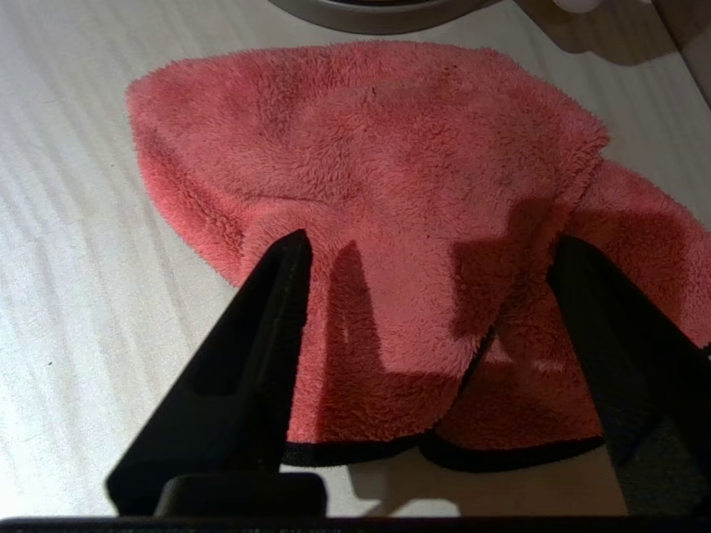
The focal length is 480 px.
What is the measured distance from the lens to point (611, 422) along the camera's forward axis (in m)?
0.088

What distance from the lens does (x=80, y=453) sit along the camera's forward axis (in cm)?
17.6

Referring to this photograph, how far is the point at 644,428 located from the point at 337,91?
0.395 ft

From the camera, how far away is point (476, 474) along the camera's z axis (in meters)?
0.165

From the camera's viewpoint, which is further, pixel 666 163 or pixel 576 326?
pixel 666 163

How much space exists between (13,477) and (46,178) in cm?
10.8

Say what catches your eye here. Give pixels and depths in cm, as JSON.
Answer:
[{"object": "cloth", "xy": [395, 192], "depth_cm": 12.6}]

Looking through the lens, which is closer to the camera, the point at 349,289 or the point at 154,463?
the point at 154,463

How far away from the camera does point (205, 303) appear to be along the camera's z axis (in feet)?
0.586

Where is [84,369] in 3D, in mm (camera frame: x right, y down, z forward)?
(-97, 37, 179)

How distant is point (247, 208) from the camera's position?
156 mm

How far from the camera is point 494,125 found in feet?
0.390

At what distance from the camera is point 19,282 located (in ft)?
0.605

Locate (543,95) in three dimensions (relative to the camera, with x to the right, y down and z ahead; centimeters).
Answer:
(5.1, -4.7, 12.6)

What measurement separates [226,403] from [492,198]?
3.12 inches

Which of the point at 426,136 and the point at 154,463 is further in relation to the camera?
the point at 426,136

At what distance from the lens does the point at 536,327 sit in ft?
0.477

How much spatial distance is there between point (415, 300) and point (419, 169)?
3.5cm
